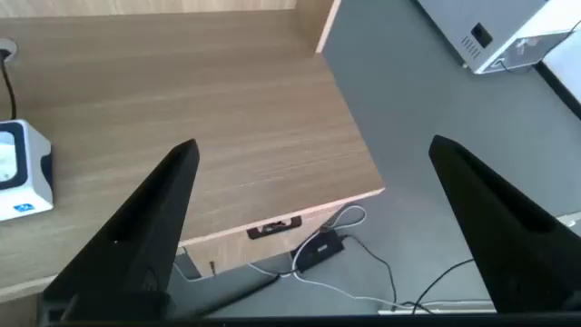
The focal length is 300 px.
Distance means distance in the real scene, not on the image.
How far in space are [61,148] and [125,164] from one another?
0.333 ft

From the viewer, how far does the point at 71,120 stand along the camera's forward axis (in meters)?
0.485

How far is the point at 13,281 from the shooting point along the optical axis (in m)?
0.372

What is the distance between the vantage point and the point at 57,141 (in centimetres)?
46.5

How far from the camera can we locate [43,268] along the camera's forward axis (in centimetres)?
38.4

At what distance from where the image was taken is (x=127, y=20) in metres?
0.602

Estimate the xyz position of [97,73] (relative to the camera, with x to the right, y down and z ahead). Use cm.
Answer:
(-35.1, -16.0, 53.5)

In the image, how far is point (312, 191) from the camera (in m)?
0.521

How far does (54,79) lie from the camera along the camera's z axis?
51.0cm

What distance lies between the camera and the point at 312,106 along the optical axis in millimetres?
609

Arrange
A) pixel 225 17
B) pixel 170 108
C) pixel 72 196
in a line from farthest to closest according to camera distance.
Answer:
pixel 225 17 → pixel 170 108 → pixel 72 196

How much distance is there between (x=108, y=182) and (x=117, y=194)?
0.087 ft

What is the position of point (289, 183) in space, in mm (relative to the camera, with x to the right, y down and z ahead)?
(-2, 37, 513)

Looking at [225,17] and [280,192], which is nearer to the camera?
[280,192]

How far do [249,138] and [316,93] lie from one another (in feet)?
0.614

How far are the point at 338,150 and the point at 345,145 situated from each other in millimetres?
20

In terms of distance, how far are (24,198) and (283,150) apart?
380mm

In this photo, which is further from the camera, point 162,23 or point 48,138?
point 162,23

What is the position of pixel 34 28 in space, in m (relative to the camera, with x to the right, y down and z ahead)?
(-0.476, -0.246, 0.545)

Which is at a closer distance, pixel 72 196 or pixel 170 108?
pixel 72 196

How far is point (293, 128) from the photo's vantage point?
57.3 centimetres

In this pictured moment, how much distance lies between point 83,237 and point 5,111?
10.14 inches

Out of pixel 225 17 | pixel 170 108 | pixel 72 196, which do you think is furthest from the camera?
pixel 225 17
